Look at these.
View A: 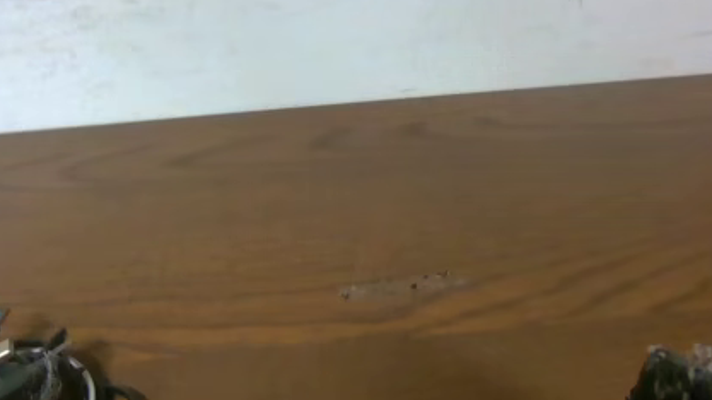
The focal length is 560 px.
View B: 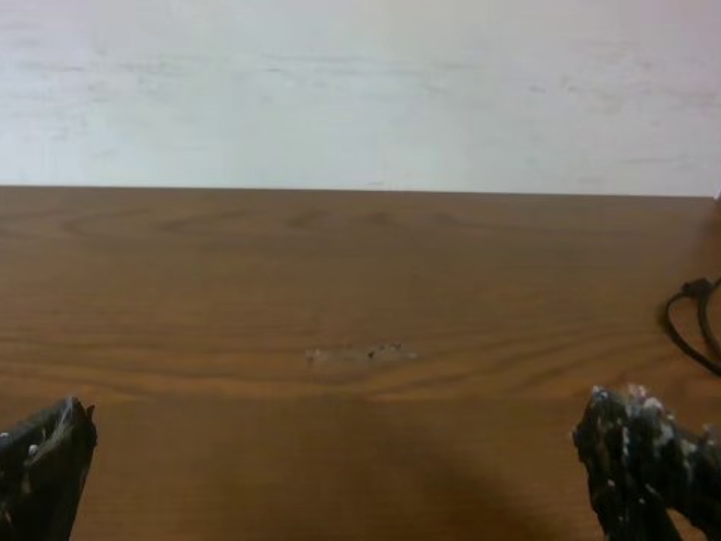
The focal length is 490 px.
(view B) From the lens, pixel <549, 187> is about 25.5 in away.
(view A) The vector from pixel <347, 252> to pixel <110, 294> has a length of 6.5 in.
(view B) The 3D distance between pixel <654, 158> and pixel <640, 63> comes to 4.9 in.
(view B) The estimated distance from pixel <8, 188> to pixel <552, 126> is 26.1 in.
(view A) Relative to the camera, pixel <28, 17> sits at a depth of 21.5 in.
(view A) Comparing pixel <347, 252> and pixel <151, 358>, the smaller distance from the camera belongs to pixel <151, 358>.
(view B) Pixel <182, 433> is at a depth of 11.3 in.
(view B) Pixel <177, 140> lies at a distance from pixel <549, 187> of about 18.5 in.
